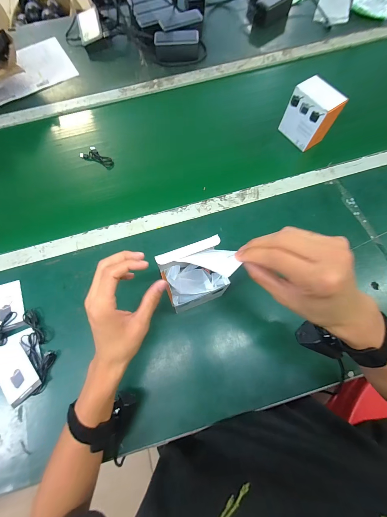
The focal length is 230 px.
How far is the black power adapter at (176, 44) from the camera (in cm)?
68.8
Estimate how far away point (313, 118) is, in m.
0.53
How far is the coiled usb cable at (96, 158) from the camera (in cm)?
61.1
